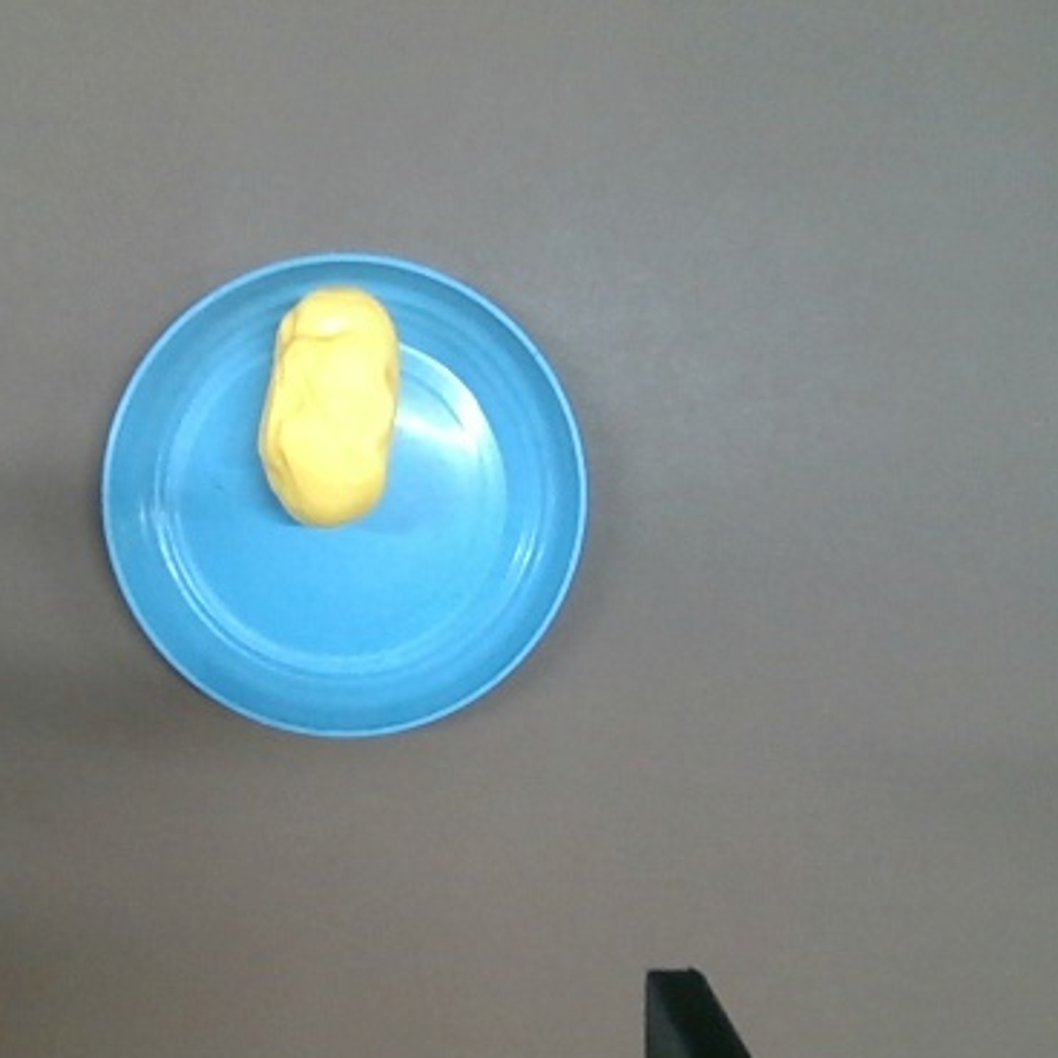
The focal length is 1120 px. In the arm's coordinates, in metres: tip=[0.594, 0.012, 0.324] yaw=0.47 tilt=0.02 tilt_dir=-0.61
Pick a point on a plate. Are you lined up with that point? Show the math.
Plate: at (375, 625)
Going straight down, the gripper lands at: (351, 627)
Offset right in the image ≈ 0.011 m
Offset up in the image ≈ 0.001 m
Image right, in the arm's axes = (cos(yaw), sin(yaw)) = (cos(0.47), sin(0.47)) = (0.892, 0.453)
Image up, in the arm's axes = (-sin(yaw), cos(yaw)) = (-0.453, 0.892)
Move = offset right · image right + offset up · image up = 0.011 · (0.892, 0.453) + 0.001 · (-0.453, 0.892) = (0.009, 0.006) m
Goal = tip + move = (0.594, 0.012) + (0.009, 0.006) = (0.603, 0.018) m
Length of the move = √(0.009² + 0.006²) = 0.011 m
Lined up (within 0.02 m)? 0.011 < 0.02, so yes
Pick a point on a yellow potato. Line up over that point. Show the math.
Yellow potato: at (332, 409)
Going straight down, the gripper lands at: (351, 627)
Offset right in the image ≈ -0.004 m
Offset up in the image ≈ 0.092 m
Image right, in the arm's axes = (cos(yaw), sin(yaw)) = (cos(0.47), sin(0.47)) = (0.892, 0.453)
Image up, in the arm's axes = (-sin(yaw), cos(yaw)) = (-0.453, 0.892)
Move = offset right · image right + offset up · image up = -0.004 · (0.892, 0.453) + 0.092 · (-0.453, 0.892) = (-0.045, 0.080) m
Goal = tip + move = (0.594, 0.012) + (-0.045, 0.080) = (0.549, 0.092) m
Length of the move = √((-0.045)² + 0.080²) = 0.092 m
Already lined up (within 0.02 m)? 0.092 ≥ 0.02, so no
